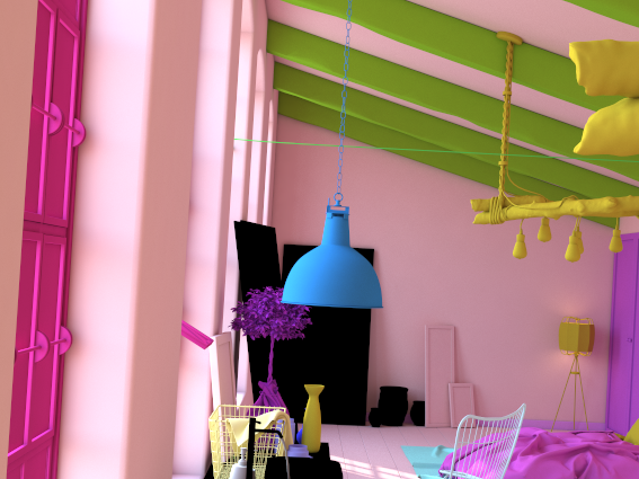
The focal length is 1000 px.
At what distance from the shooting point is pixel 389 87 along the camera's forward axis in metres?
9.15

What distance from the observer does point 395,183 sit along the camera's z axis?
1283 cm

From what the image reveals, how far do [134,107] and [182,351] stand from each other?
2.76 metres

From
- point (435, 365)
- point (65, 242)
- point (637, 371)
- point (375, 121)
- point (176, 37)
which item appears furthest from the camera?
point (435, 365)

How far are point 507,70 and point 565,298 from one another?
6317 mm

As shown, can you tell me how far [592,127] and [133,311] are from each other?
5.67 ft

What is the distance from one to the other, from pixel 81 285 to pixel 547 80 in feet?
16.2

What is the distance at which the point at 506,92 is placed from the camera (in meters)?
7.10

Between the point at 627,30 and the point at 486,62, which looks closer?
the point at 627,30

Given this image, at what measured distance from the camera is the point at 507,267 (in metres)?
12.8

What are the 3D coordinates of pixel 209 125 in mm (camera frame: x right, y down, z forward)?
(-606, -629, 5612)

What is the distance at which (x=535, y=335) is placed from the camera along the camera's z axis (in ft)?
42.0

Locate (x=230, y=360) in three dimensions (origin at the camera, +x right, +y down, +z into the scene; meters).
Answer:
(-0.51, 0.69, 5.80)

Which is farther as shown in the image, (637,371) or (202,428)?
(637,371)

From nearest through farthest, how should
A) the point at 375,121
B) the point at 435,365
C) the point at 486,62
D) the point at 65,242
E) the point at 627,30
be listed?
1. the point at 65,242
2. the point at 627,30
3. the point at 486,62
4. the point at 375,121
5. the point at 435,365

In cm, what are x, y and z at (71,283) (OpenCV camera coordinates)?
(-72, 13, 299)

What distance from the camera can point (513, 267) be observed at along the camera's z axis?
12.8m

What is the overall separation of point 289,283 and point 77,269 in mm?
2125

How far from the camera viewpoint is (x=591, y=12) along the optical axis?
6.09 metres

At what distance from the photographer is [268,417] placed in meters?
4.87

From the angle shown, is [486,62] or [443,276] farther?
[443,276]

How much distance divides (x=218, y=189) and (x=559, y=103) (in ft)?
13.2

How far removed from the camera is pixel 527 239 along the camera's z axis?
12.8 meters
